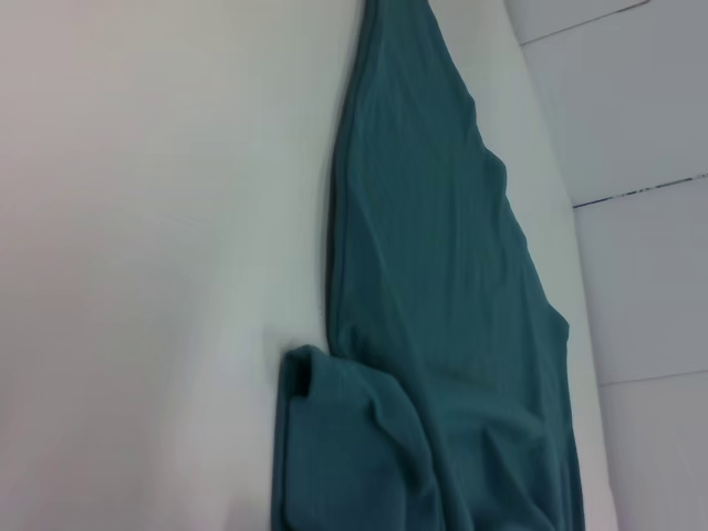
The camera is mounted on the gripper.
Checking the spot at pixel 610,241 against the spot at pixel 106,470, the farther from the camera turns out to be the spot at pixel 610,241.
The scene depth at the spot at pixel 467,444 is 410 mm.
The Euclidean distance from the spot at pixel 483,453 to the spot at pixel 467,444 measures 31 mm.
From the lens, the spot at pixel 294,433 is about 234 mm away.
Between the spot at pixel 18,448 and the spot at pixel 483,453, the lens is nearest to the spot at pixel 18,448.
Measured from the camera, the spot at pixel 595,316 is 1205 mm away.
